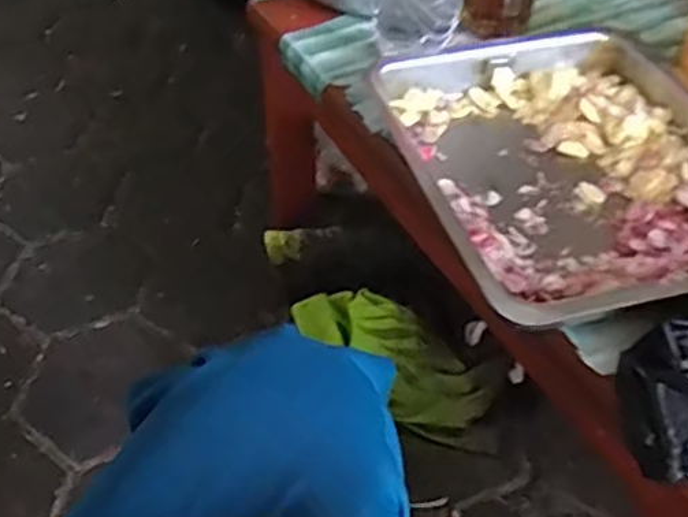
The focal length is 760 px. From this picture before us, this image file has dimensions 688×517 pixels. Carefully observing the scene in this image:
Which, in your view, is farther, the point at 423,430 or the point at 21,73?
the point at 21,73

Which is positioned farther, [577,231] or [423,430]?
[423,430]

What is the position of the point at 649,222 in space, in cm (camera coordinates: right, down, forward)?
(22.6, -2.7, 59.8)

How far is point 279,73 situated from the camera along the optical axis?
0.967m

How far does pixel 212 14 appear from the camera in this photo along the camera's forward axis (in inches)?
62.29

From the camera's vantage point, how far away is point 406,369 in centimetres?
85.8

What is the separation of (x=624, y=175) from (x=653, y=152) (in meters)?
0.028

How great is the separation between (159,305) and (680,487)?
708mm

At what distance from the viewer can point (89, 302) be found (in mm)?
1012

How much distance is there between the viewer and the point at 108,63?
1.428 m

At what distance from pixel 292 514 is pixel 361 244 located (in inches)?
26.64

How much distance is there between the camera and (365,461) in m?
0.406

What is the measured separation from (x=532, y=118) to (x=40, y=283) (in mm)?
719

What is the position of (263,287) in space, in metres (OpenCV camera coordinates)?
(-0.112, 0.040, 1.029)

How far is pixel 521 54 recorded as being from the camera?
73.3 cm

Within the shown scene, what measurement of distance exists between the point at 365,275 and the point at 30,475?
48.7 cm

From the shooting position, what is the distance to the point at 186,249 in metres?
1.086

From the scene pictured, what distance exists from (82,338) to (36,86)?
2.043 feet

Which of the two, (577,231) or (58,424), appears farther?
(58,424)

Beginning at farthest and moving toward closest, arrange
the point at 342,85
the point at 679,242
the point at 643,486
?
1. the point at 342,85
2. the point at 679,242
3. the point at 643,486

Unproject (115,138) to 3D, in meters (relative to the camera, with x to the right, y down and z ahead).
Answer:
(-0.383, -0.200, 1.239)

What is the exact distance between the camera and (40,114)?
130.4 centimetres

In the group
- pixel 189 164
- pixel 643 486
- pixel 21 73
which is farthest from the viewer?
pixel 21 73
